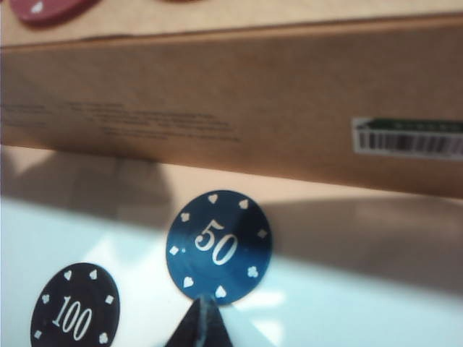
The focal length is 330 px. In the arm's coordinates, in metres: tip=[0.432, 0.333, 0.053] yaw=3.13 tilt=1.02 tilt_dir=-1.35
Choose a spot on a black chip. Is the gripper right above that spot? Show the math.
Black chip: pixel (74, 313)
Spot straight below the gripper: (219, 302)
Gap right in the image ≈ -0.057 m
Gap up in the image ≈ -0.004 m
Image right, in the arm's axes = (cos(yaw), sin(yaw)) = (cos(3.13), sin(3.13)) = (-1.000, 0.012)
Image up, in the arm's axes = (-sin(yaw), cos(yaw)) = (-0.012, -1.000)
Move = gap right × image right + gap up × image up = -0.057 × (-1.000, 0.012) + (-0.004) × (-0.012, -1.000) = (0.057, 0.003) m
Goal = tip + move = (0.432, 0.333) + (0.057, 0.003) = (0.489, 0.336) m
Distance to move = √(0.057² + 0.003²) = 0.057 m
Lined up (within 0.02 m)? 0.057 ≥ 0.02, so no
